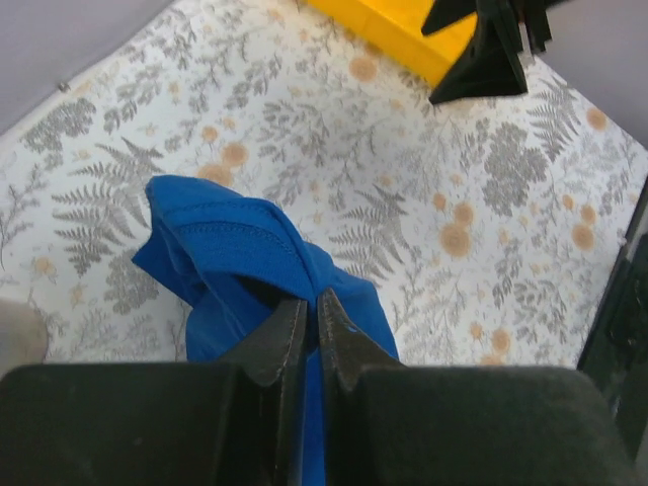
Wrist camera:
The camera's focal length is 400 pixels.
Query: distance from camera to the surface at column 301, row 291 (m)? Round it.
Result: About 0.14 m from the camera.
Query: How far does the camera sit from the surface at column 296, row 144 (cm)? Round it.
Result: Maybe 49 cm.
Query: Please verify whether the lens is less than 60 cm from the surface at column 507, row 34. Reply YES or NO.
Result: YES.
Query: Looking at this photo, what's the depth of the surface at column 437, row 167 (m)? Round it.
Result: 0.54 m, roughly.
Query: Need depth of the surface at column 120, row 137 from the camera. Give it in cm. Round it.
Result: Its depth is about 44 cm.
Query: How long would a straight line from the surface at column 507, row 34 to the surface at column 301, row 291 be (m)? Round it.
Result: About 0.24 m, straight-line.
